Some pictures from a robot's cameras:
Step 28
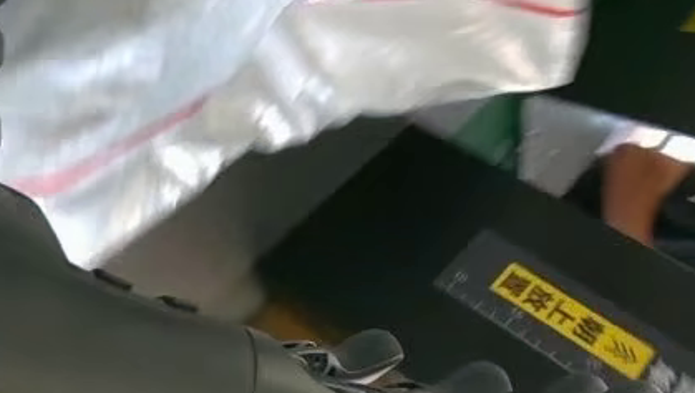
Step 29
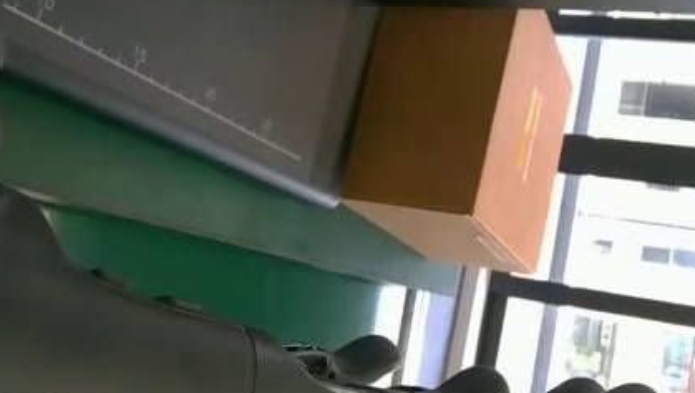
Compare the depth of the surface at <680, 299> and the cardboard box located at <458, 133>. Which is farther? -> The surface at <680, 299> is deeper.
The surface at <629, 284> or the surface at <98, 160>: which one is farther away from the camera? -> I'd go with the surface at <629, 284>.
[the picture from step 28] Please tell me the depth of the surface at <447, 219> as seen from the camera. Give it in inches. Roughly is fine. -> Looks like 16 inches.
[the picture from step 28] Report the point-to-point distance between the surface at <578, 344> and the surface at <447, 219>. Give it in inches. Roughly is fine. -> Just about 4 inches.
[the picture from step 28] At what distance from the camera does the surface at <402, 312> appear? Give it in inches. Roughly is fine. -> Looks like 15 inches.
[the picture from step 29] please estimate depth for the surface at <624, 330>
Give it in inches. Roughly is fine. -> It's about 87 inches away.
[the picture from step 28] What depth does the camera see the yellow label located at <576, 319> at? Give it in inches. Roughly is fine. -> 14 inches, roughly.
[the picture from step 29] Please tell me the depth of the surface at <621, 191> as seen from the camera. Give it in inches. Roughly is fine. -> It's roughly 90 inches from the lens.
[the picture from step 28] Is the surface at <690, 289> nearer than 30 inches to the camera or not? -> Yes
